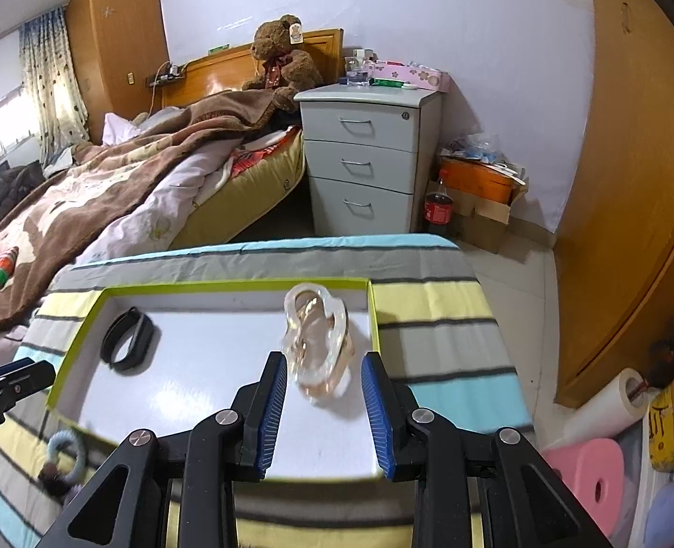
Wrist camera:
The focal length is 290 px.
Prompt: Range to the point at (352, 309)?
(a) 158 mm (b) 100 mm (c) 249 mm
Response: c

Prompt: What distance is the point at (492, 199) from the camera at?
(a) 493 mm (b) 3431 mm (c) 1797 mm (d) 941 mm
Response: d

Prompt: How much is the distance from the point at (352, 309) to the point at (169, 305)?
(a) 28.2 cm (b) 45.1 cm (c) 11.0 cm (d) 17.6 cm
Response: d

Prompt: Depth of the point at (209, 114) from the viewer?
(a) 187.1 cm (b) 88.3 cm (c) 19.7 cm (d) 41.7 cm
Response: b

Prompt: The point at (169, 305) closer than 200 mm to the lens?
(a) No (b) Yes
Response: a

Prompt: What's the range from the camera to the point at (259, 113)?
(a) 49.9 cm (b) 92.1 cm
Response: b

